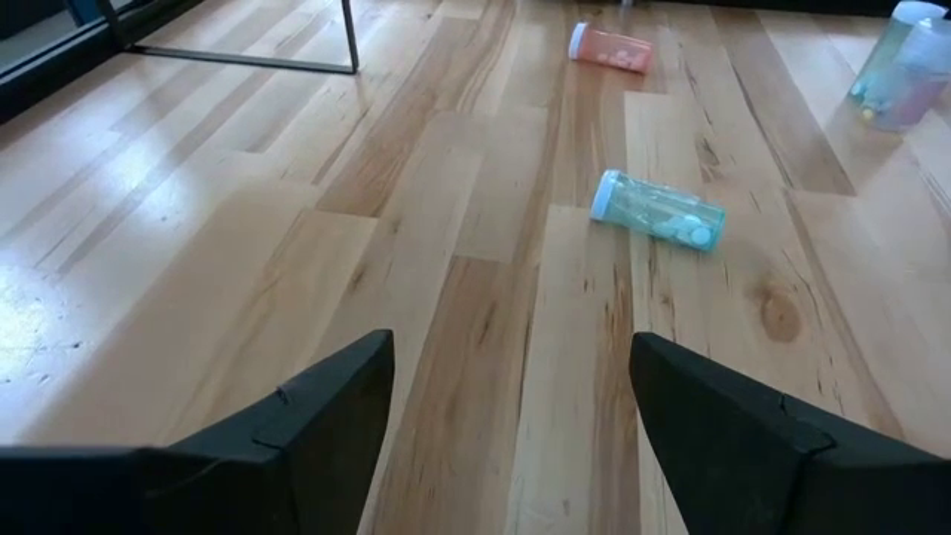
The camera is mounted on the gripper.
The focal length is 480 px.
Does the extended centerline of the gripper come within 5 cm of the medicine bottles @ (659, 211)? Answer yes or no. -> No
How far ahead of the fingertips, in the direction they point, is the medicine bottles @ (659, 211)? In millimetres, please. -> 140 mm
